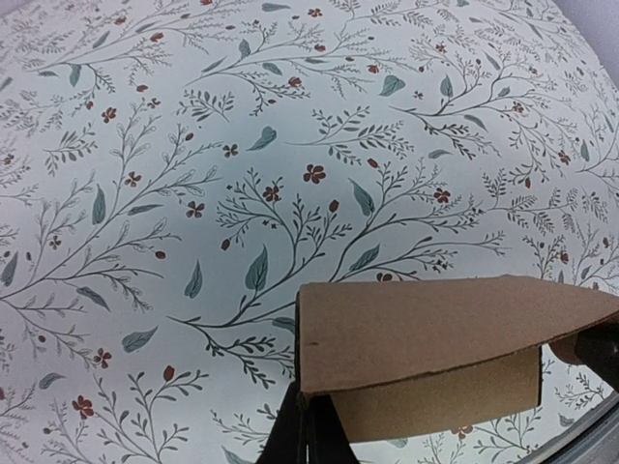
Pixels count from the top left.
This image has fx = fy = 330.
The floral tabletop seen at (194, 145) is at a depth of 250 mm.
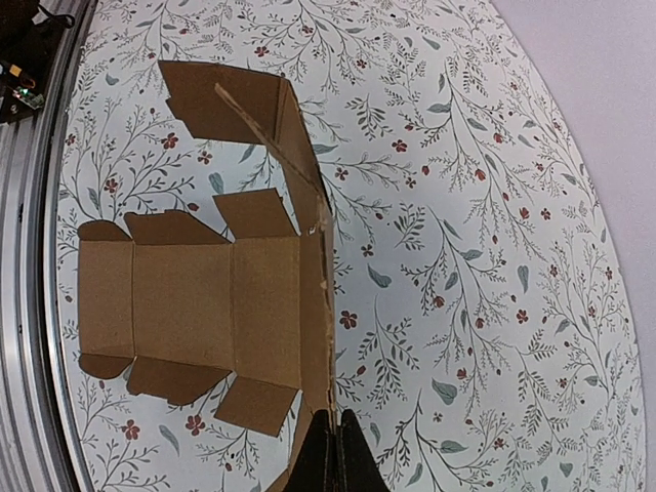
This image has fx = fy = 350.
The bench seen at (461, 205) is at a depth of 369 mm.
